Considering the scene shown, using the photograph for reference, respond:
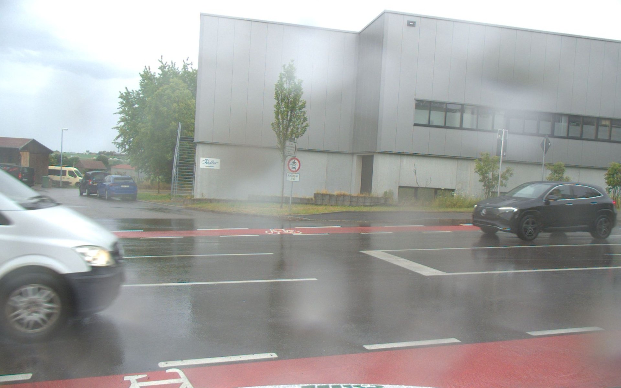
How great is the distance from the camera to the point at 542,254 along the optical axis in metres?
11.5

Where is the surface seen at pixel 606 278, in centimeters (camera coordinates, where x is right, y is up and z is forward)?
(512, -147, 918)

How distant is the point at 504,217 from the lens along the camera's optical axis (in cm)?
1523

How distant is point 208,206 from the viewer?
2444 centimetres

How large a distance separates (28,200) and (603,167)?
112 ft

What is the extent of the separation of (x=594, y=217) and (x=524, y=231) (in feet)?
6.57

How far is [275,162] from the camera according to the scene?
33155mm

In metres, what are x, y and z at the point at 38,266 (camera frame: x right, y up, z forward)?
(-2.78, -0.72, 5.23)

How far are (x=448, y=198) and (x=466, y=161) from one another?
224 inches

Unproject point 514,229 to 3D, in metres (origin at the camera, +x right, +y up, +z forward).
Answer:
(6.16, -1.15, 16.23)

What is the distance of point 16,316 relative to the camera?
16.2 ft

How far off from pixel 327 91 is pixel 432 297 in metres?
27.2

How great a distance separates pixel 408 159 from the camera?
29.7 metres

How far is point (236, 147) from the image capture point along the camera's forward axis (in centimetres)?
3264

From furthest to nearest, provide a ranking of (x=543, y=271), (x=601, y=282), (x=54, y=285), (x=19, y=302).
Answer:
(x=543, y=271), (x=601, y=282), (x=54, y=285), (x=19, y=302)

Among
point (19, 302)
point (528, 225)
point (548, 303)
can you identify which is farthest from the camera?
point (528, 225)

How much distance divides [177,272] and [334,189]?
84.5ft

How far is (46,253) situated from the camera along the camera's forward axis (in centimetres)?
550

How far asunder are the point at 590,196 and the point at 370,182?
17337 millimetres

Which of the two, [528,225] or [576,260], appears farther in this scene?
[528,225]

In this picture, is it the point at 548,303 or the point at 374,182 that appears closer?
the point at 548,303

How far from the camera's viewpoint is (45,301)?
511 cm

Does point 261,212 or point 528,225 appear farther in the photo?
point 261,212
